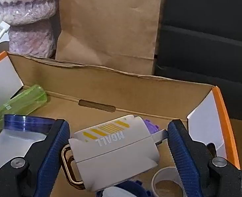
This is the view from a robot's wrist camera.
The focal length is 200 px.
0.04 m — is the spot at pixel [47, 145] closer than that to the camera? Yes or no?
no
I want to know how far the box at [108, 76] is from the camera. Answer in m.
0.273 m
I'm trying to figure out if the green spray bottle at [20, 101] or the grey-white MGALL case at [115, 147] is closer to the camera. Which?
the grey-white MGALL case
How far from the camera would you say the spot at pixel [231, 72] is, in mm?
264 mm
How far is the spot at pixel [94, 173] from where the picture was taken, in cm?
9.4 cm
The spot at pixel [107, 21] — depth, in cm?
32.1 cm
